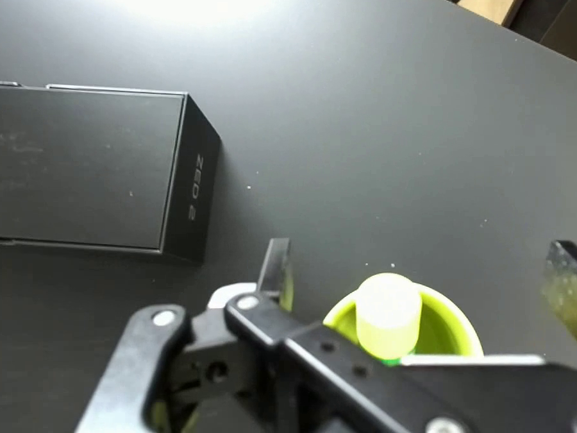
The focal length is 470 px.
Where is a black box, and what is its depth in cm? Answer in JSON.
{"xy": [63, 165], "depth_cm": 28.2}
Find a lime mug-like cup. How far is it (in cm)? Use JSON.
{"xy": [448, 337], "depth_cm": 25.0}
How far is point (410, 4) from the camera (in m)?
0.383
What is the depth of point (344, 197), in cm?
35.0
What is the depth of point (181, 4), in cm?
39.2
